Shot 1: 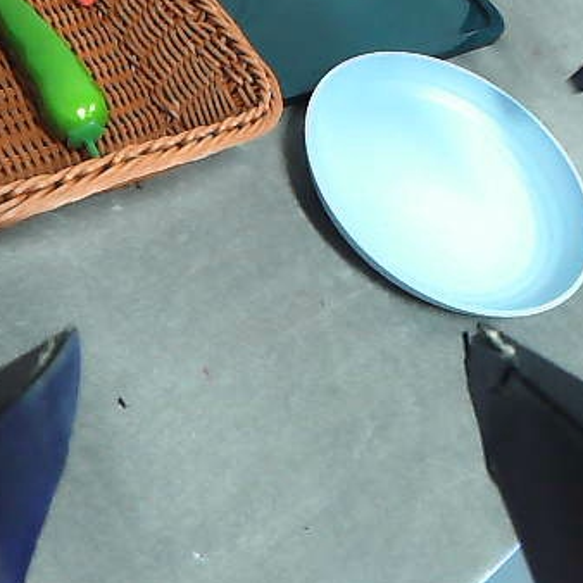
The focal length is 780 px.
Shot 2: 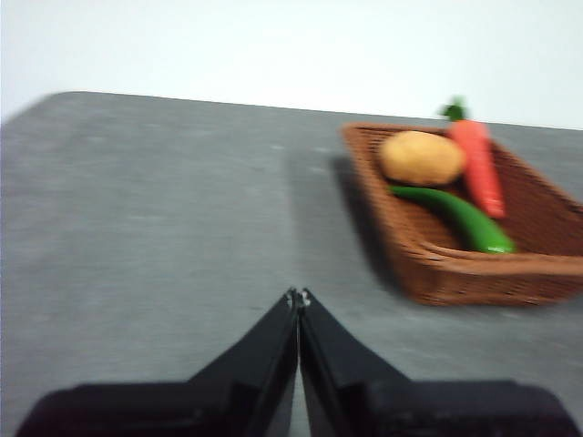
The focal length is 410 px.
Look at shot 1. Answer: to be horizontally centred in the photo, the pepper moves right.
